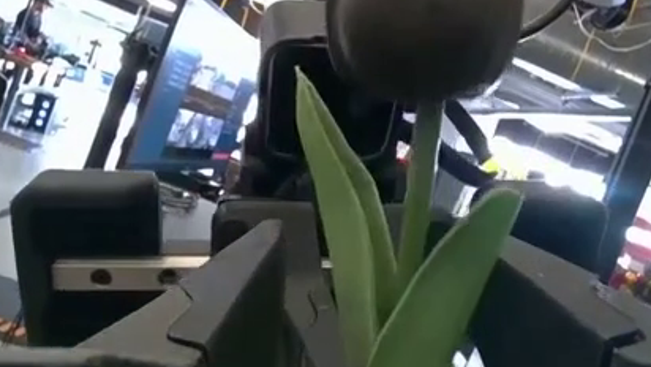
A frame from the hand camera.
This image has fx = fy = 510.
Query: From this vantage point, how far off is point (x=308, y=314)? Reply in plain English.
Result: Roughly 5.1 in from the viewpoint.
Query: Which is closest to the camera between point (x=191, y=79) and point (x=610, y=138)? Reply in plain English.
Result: Point (x=191, y=79) is closer.
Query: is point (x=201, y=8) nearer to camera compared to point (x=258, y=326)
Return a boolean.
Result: false
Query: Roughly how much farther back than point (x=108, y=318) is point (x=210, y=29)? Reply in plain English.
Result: Approximately 42.1 in.
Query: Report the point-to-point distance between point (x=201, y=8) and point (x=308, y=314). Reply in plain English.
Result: approx 45.2 in
